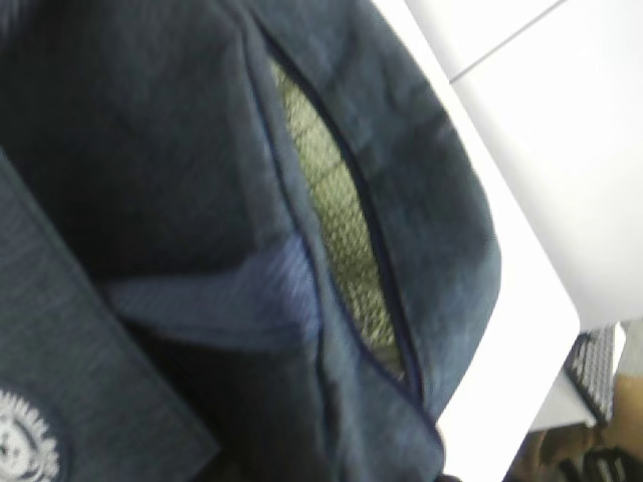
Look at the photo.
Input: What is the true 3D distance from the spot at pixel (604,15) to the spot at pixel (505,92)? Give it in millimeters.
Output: 96mm.
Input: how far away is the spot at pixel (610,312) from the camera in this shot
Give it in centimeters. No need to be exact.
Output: 48cm.
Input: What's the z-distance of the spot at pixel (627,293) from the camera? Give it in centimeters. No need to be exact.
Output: 47cm.
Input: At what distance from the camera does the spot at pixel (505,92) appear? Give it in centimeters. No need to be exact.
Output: 45cm.
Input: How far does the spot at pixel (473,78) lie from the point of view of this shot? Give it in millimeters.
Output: 459mm.
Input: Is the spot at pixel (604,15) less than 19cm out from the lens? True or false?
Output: False.
